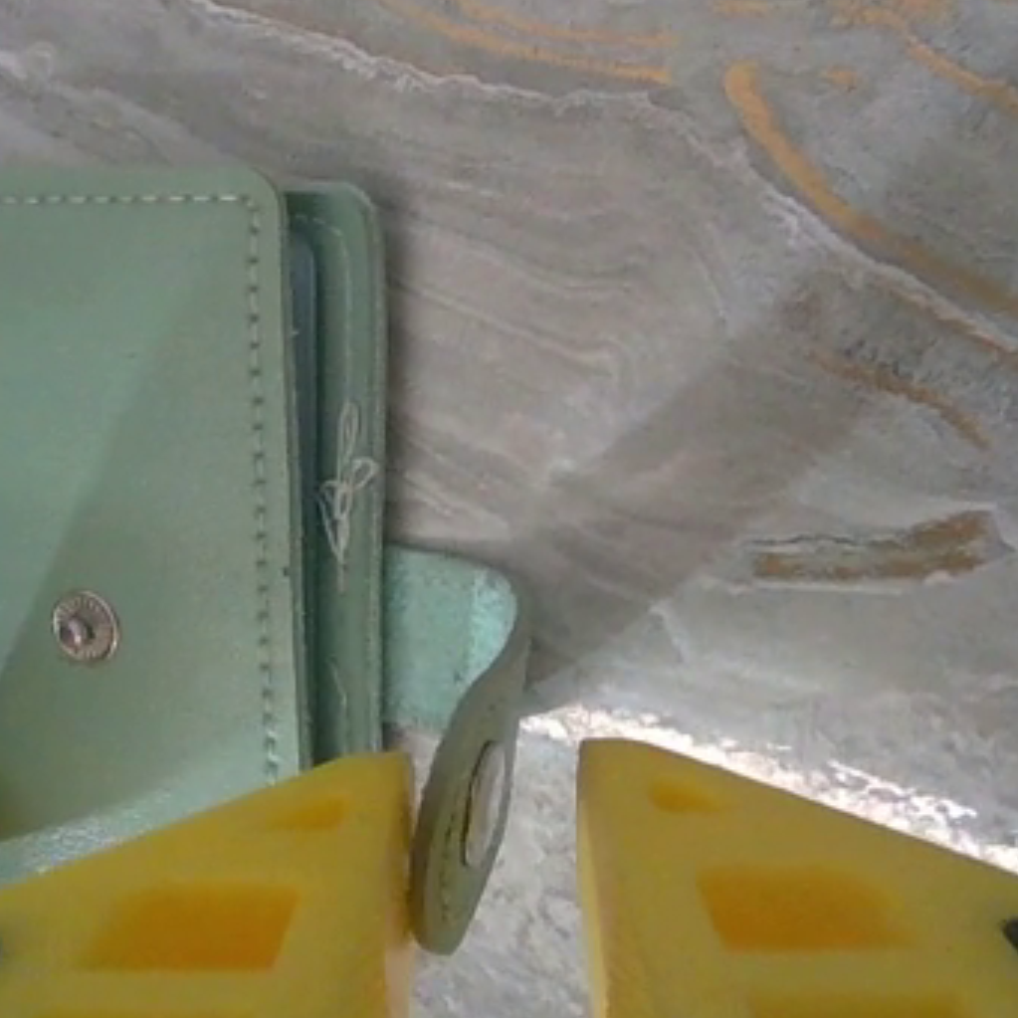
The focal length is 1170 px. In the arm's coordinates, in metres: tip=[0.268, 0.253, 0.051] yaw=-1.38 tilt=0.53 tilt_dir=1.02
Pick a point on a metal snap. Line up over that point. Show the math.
Metal snap: at (85, 628)
Where the gripper would land: (630, 653)
Gap right in the image ≈ -0.060 m
Gap up in the image ≈ 0.002 m
Image right, in the arm's axes = (cos(yaw), sin(yaw)) = (cos(-1.38), sin(-1.38)) = (0.190, -0.982)
Image up, in the arm's axes = (-sin(yaw), cos(yaw)) = (0.982, 0.190)
Move = gap right × image right + gap up × image up = -0.060 × (0.190, -0.982) + 0.002 × (0.982, 0.190) = (-0.009, 0.059) m
Goal = tip + move = (0.268, 0.253) + (-0.009, 0.059) = (0.259, 0.312) m
Distance to move = √((-0.009)² + 0.059²) = 0.060 m
Already lined up (within 0.02 m)? 0.060 ≥ 0.02, so no
